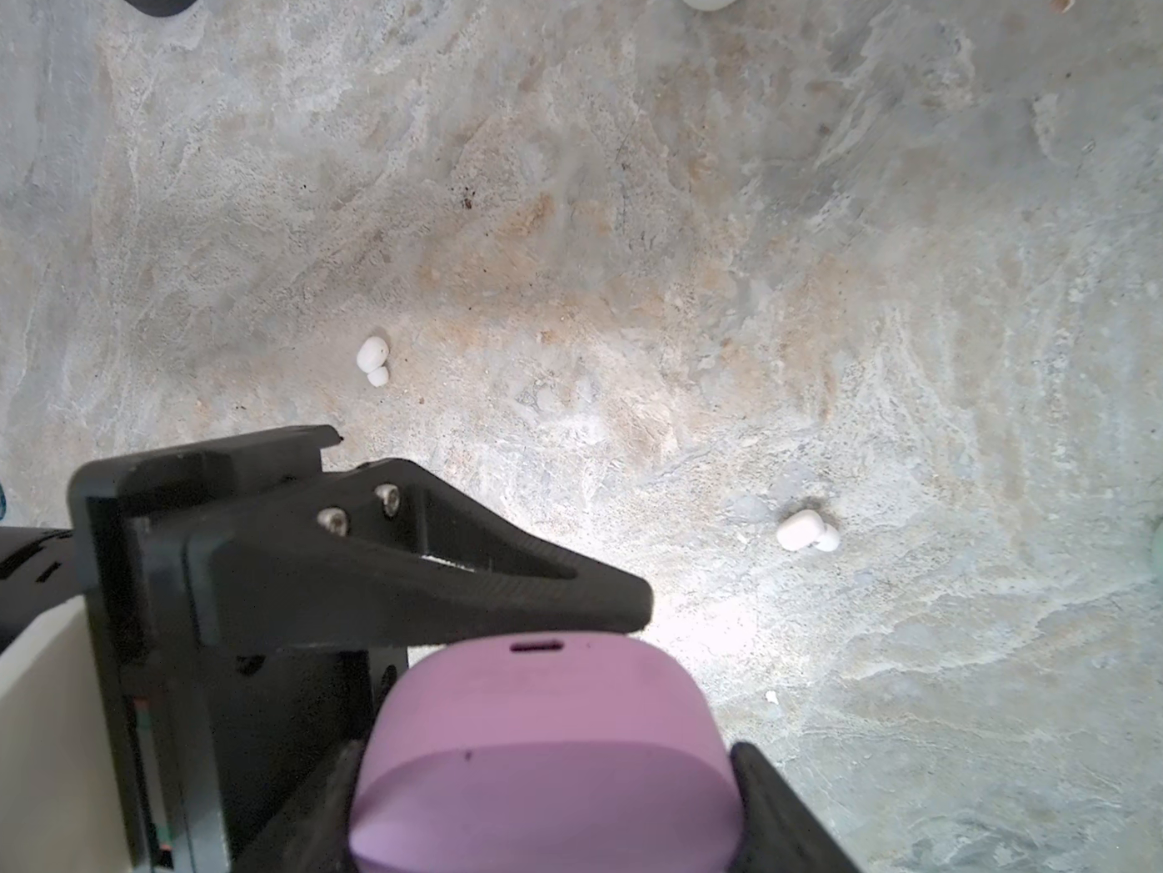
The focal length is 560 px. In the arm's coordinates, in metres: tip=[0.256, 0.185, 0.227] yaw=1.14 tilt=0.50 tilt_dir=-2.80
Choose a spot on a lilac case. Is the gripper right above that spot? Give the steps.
Lilac case: at (542, 749)
Where the gripper would land: (540, 766)
Offset right in the picture ≈ 0.006 m
Offset up in the picture ≈ 0.015 m
Picture right, in the arm's axes = (cos(yaw), sin(yaw)) = (cos(1.14), sin(1.14)) = (0.418, 0.909)
Picture up, in the arm's axes = (-sin(yaw), cos(yaw)) = (-0.909, 0.418)
Move = offset right × picture right + offset up × picture up = 0.006 × (0.418, 0.909) + 0.015 × (-0.909, 0.418) = (-0.011, 0.012) m
Target = tip + move = (0.256, 0.185) + (-0.011, 0.012) = (0.245, 0.197) m
Distance to move = √((-0.011)² + 0.012²) = 0.016 m
Lined up (within 0.02 m)? 0.016 < 0.02, so yes
